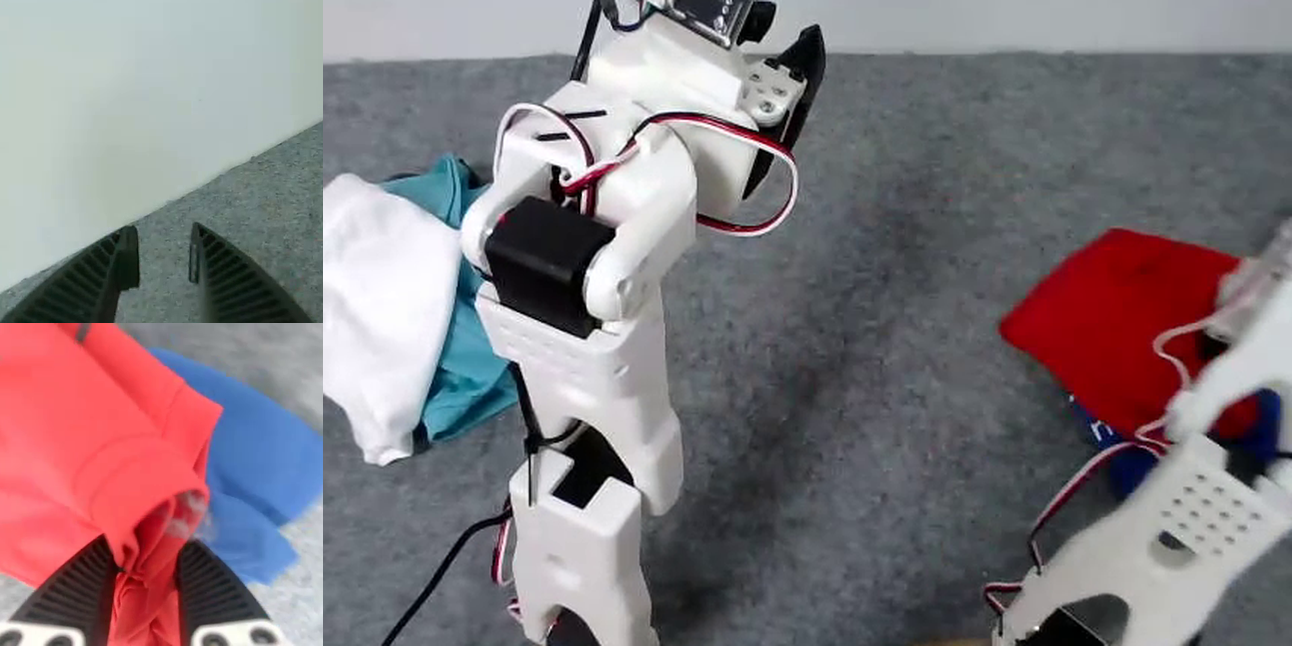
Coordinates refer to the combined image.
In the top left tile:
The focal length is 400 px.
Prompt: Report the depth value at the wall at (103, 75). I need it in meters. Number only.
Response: 0.412

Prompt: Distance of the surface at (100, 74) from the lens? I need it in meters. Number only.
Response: 0.410

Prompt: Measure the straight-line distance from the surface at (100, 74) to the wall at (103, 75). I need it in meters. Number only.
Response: 0.003

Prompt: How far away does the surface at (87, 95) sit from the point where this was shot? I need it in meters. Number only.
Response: 0.416

